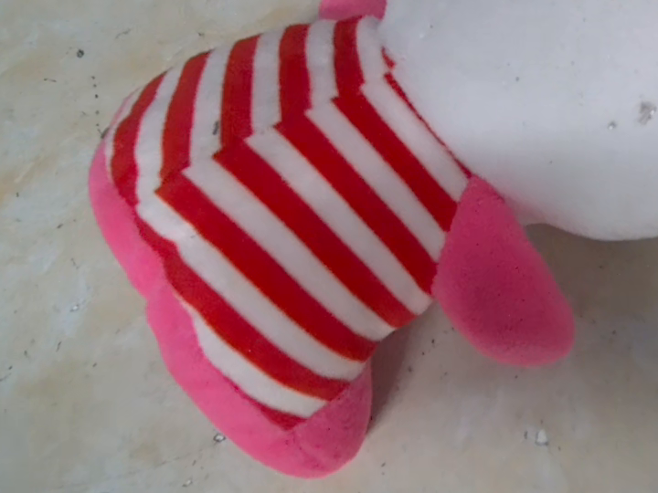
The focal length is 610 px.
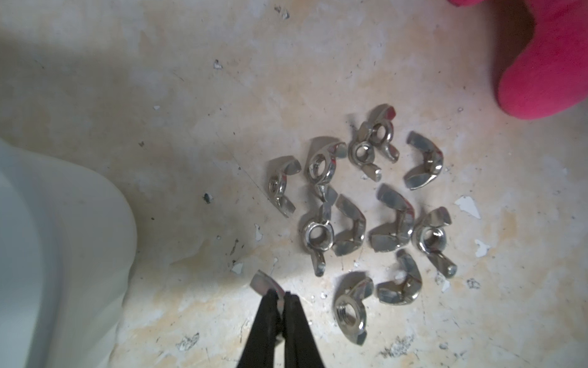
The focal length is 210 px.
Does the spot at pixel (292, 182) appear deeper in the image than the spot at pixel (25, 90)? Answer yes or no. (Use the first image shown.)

no

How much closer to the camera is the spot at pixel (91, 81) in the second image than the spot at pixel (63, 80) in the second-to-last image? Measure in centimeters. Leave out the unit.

14.5

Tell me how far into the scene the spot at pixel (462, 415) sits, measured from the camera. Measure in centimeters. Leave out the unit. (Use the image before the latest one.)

18.2

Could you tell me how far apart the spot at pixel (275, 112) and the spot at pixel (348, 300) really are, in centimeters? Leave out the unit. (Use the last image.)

11.9

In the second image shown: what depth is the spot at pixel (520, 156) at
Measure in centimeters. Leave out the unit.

15.3

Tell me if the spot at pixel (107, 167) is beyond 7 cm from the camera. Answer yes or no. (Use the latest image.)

yes

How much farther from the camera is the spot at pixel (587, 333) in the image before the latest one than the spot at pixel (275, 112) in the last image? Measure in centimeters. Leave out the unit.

3.4

